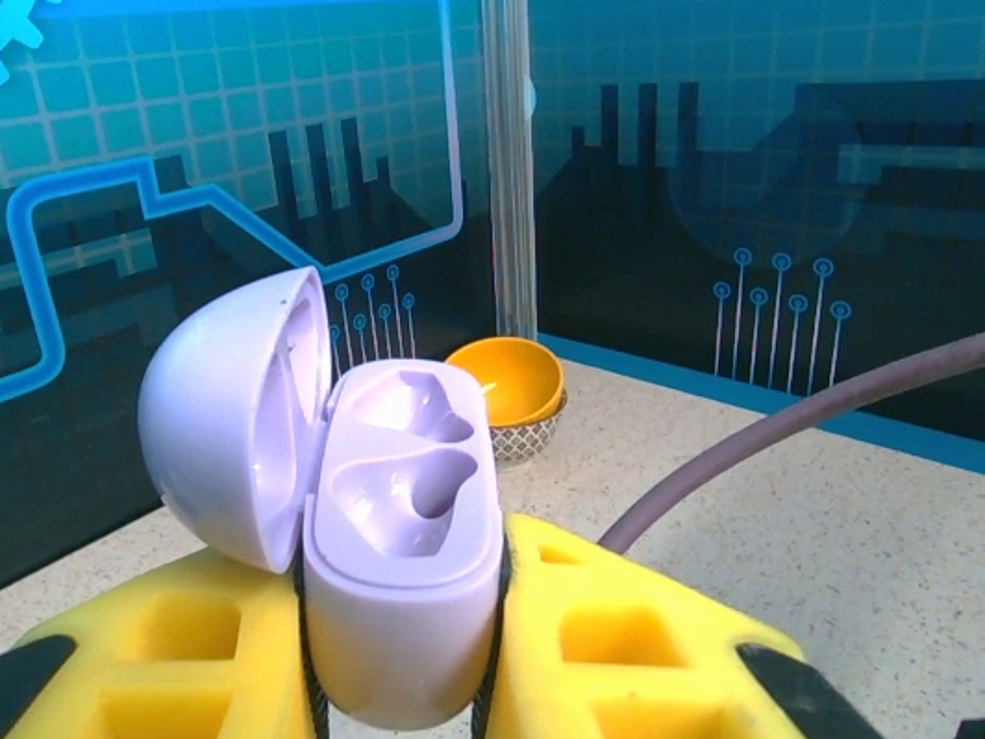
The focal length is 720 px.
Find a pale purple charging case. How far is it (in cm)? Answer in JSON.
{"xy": [402, 599], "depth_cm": 6.4}
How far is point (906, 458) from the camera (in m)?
0.586
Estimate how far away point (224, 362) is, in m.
0.068
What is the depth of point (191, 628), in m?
0.069
